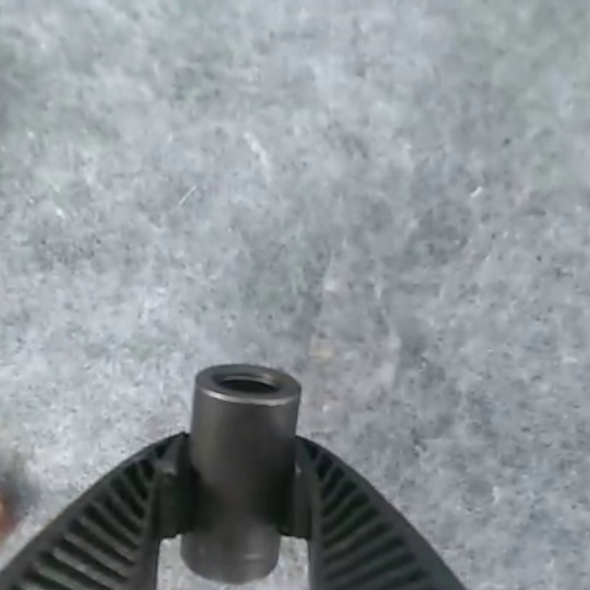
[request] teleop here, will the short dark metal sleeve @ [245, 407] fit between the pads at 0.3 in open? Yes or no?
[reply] no
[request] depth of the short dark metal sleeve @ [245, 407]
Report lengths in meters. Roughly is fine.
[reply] I'd estimate 0.11 m.
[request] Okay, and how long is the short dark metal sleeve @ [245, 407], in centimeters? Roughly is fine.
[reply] About 4 cm.
